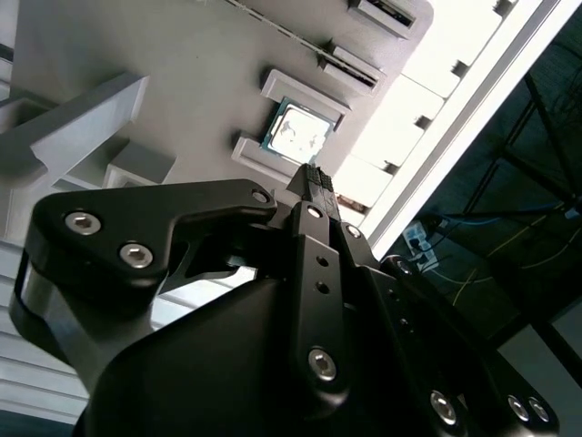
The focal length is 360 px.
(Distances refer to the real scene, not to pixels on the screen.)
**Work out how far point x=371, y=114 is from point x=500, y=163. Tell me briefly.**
Around 44.0 inches, point to point.

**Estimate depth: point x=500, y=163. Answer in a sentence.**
The camera is 45.7 inches from point x=500, y=163.

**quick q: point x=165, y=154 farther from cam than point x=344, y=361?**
yes

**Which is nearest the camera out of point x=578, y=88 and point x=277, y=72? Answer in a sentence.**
It looks like point x=277, y=72 is nearer.

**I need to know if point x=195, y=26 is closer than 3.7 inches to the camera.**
no

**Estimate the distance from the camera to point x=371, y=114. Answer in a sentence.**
Its depth is about 9.6 inches.

